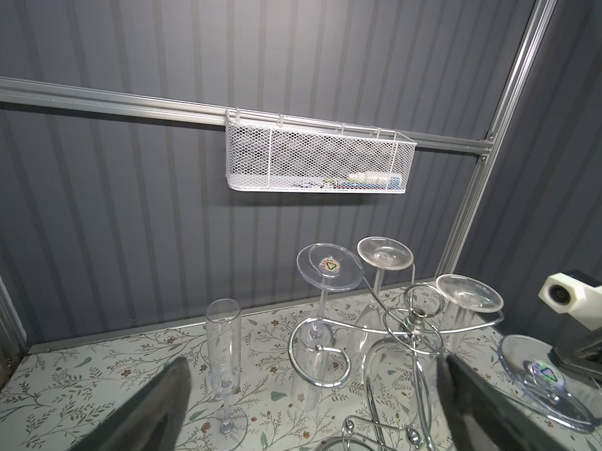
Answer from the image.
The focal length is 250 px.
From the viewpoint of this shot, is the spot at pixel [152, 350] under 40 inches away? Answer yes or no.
yes
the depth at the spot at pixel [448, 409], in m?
0.083 metres
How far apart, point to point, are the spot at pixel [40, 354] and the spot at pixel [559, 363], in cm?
82.9 centimetres
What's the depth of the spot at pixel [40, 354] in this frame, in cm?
54.2 centimetres
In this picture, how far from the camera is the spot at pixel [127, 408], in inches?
2.8 inches
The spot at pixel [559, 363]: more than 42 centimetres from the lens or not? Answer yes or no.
no
